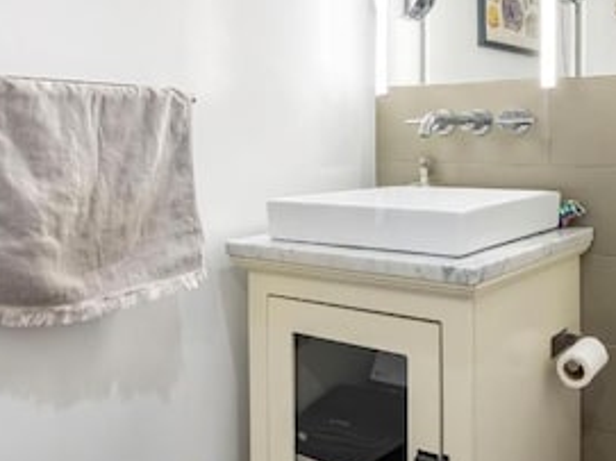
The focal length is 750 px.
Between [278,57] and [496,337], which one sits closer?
[496,337]

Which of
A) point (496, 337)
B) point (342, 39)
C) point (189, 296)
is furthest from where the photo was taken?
point (342, 39)

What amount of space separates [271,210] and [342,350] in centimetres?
33

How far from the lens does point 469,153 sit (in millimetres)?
1864

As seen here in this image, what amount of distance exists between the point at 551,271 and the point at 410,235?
1.26ft

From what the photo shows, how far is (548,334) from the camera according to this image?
1517mm

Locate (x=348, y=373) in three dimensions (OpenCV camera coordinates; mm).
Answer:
(84, 279, 1453)

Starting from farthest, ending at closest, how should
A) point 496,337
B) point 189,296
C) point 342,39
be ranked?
1. point 342,39
2. point 189,296
3. point 496,337

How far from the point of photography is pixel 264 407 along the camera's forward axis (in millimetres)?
1581

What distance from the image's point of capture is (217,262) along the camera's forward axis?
162 centimetres

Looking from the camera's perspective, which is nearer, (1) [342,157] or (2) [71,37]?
(2) [71,37]

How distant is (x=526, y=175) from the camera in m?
1.75

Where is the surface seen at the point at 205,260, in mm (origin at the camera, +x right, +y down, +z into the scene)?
(-202, 62, 1576)

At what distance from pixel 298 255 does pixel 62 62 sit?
52 centimetres

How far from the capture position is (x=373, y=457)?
145 centimetres

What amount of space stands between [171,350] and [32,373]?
0.29 metres

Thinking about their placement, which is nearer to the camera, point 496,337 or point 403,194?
point 496,337

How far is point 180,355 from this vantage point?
5.12 ft

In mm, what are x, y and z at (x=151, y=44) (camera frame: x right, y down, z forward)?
(-285, -347, 1465)

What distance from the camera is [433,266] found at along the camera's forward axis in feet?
4.04

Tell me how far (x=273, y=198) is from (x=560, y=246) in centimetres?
64

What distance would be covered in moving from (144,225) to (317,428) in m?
0.53

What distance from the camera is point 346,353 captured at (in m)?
1.45
